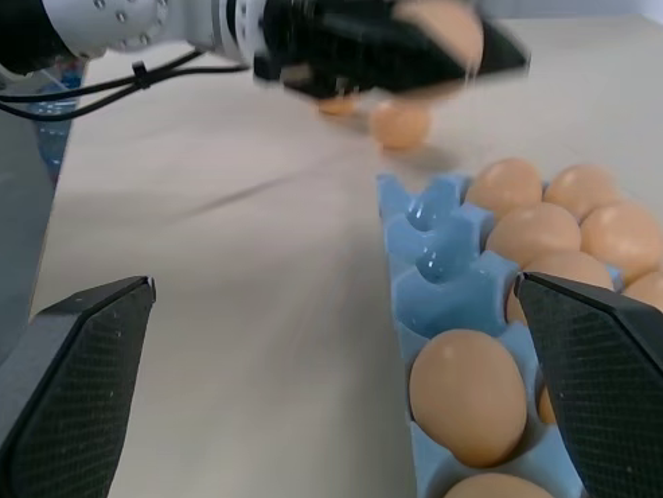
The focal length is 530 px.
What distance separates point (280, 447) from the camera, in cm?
21.4
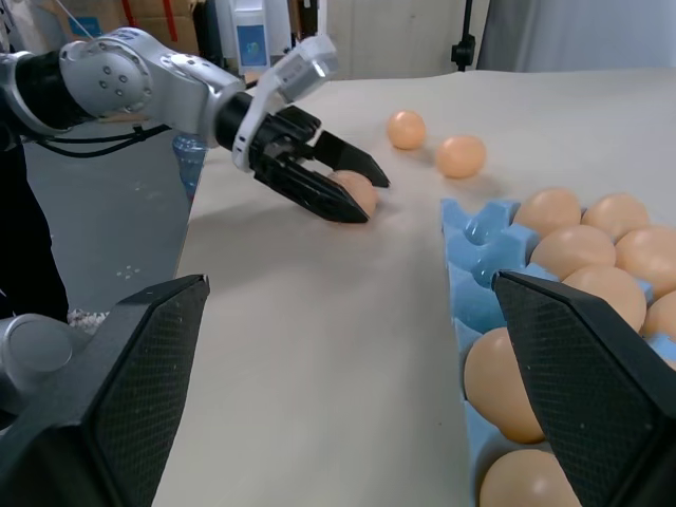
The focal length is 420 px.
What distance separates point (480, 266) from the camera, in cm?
28.1
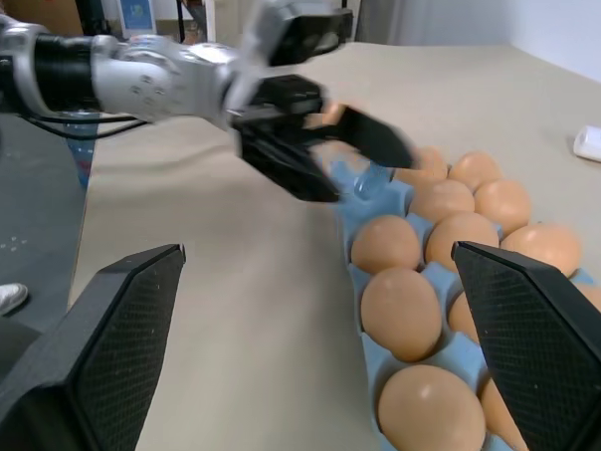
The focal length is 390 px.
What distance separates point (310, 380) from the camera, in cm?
21.1
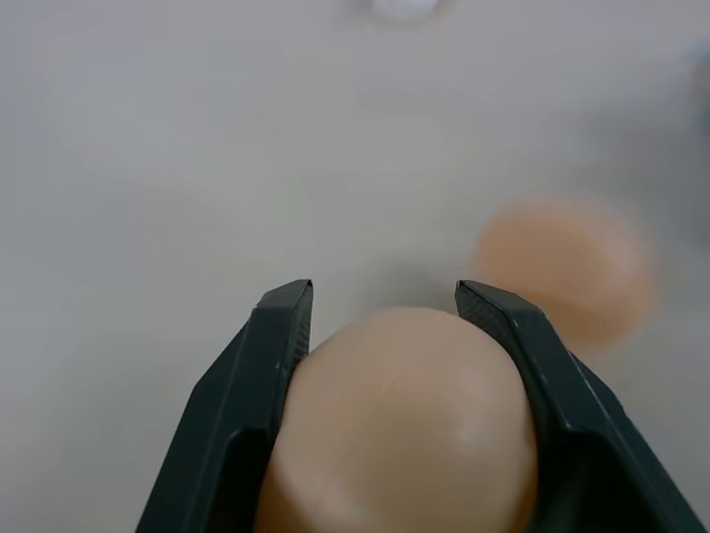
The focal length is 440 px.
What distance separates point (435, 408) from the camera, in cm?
6.0
